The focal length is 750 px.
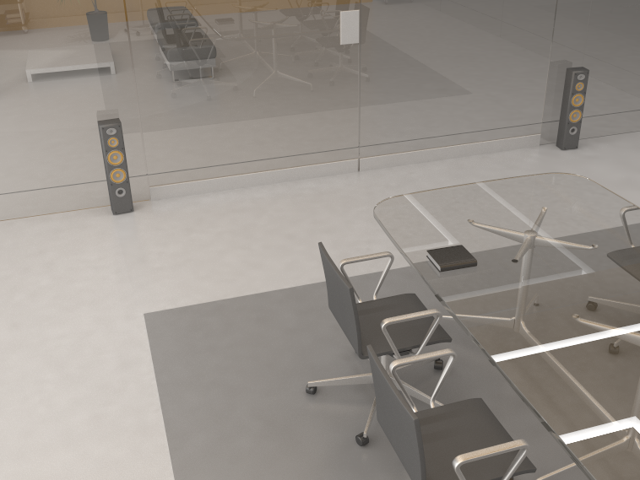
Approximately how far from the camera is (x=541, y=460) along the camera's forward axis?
11.0ft

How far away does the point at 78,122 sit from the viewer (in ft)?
17.6

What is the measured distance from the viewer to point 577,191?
411 cm

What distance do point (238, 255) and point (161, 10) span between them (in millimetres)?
1795

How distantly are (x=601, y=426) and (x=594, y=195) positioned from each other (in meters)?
1.87

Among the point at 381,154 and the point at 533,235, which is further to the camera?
the point at 381,154

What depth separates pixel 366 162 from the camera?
6196mm

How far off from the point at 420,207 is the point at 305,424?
1274 mm

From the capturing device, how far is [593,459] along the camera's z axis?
2370mm

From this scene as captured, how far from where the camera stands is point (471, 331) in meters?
2.97

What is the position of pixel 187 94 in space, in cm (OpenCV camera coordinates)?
(-97, -108, 549)

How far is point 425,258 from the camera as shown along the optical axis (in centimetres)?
349

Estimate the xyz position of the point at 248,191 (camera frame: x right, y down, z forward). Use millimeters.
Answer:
(-565, -388, 5909)

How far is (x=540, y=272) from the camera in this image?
337 cm

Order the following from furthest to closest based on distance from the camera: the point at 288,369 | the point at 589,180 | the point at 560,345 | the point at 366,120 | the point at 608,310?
the point at 366,120 → the point at 589,180 → the point at 288,369 → the point at 608,310 → the point at 560,345

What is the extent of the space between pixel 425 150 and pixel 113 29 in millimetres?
2694

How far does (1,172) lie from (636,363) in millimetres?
4402

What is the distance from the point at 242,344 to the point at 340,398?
70cm

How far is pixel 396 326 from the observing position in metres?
3.53

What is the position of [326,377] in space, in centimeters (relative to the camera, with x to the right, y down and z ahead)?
(3, 71, 387)

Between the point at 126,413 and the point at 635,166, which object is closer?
the point at 126,413

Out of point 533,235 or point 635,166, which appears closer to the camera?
point 533,235

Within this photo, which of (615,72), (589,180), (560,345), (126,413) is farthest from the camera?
(615,72)
